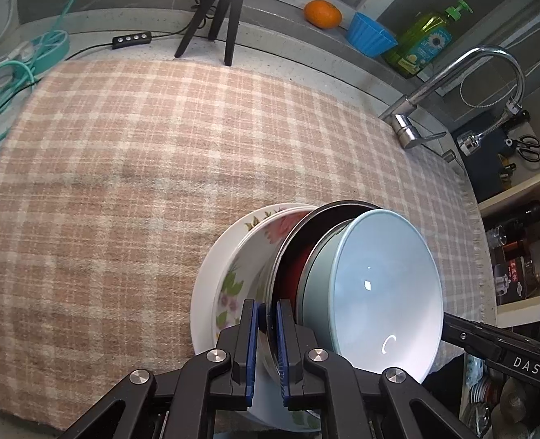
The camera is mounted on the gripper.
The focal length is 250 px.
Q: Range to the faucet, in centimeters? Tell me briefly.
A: About 39.5 cm from the camera.
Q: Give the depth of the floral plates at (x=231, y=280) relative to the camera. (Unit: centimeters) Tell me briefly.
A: Roughly 15.9 cm.
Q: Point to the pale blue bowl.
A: (x=386, y=293)
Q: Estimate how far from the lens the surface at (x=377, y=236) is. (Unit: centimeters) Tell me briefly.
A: I'd say 14.0 cm.
